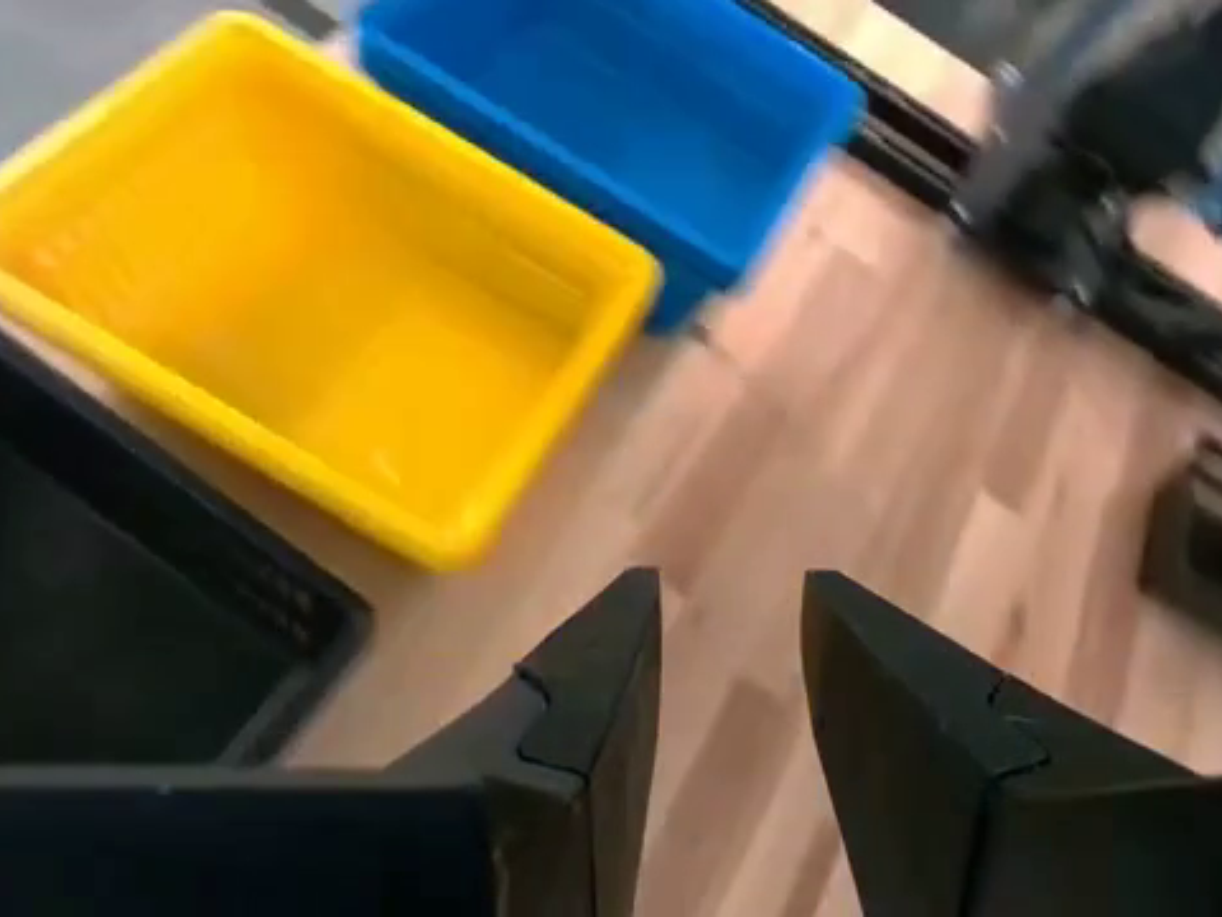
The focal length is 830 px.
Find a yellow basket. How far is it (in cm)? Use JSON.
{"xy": [339, 291], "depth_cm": 29.3}
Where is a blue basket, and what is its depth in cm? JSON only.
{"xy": [660, 110], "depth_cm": 37.0}
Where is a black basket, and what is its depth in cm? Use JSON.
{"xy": [95, 625], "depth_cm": 24.0}
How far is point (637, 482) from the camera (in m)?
0.477
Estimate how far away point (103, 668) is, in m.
0.237
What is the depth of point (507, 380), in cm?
29.7
